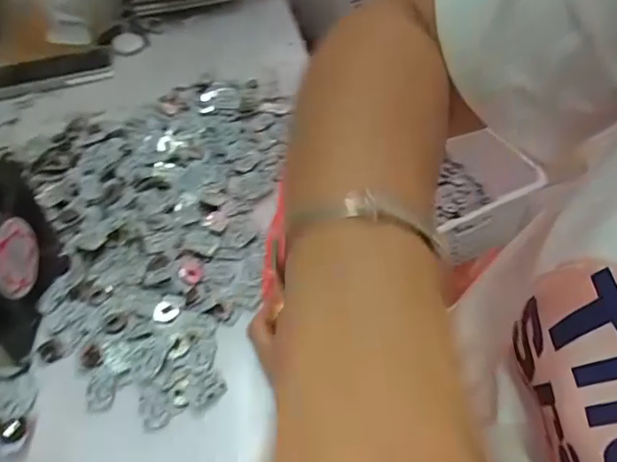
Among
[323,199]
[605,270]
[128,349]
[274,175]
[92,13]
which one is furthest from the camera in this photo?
[92,13]

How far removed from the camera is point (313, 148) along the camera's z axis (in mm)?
311

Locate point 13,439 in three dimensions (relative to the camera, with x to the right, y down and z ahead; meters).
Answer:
(-0.195, 0.138, 0.344)

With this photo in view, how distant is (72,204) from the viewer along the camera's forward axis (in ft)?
1.607

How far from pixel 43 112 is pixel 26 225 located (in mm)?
285

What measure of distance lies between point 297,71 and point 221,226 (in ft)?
0.805

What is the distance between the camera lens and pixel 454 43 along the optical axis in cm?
25.0

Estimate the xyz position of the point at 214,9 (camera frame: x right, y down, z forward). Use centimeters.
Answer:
(-13.9, -32.7, 75.9)

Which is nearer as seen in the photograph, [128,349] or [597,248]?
[597,248]

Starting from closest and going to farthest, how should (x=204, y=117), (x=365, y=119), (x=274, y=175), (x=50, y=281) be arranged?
(x=365, y=119)
(x=50, y=281)
(x=274, y=175)
(x=204, y=117)

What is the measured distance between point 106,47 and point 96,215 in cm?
33.8

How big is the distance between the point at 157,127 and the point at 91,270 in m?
0.176

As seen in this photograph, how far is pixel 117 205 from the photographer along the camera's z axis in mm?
486

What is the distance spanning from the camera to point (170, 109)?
574mm

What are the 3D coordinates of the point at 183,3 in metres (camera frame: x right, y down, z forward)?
(-0.177, -0.323, 0.726)

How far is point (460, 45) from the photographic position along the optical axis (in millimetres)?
247

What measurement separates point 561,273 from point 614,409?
56 millimetres

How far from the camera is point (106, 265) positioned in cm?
44.8

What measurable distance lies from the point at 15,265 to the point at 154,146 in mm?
192

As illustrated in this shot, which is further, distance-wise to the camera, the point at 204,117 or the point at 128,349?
the point at 204,117

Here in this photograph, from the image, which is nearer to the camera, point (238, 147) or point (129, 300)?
point (129, 300)

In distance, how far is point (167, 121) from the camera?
1.821ft

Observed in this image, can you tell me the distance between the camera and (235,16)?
2.589 ft
